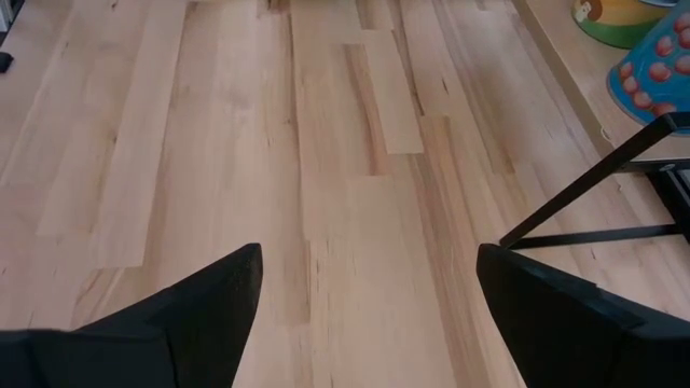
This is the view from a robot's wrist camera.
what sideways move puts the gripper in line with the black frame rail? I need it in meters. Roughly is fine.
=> I need to move sideways to line up with the black frame rail, and the move is 0.16 m right.
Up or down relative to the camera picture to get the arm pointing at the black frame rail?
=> In my own camera frame, to point at the black frame rail I have to go up.
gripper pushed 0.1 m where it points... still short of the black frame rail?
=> No.
